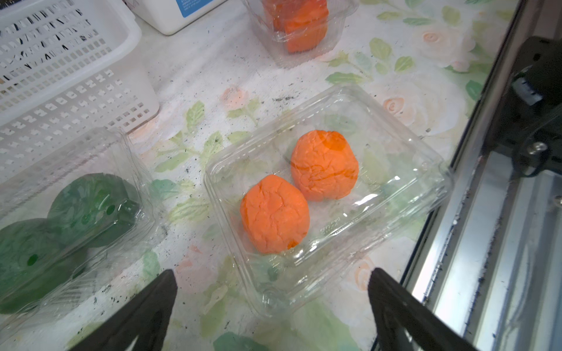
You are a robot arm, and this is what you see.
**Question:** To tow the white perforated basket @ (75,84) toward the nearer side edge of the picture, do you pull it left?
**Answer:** yes

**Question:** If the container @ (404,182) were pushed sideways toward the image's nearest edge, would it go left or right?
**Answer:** right

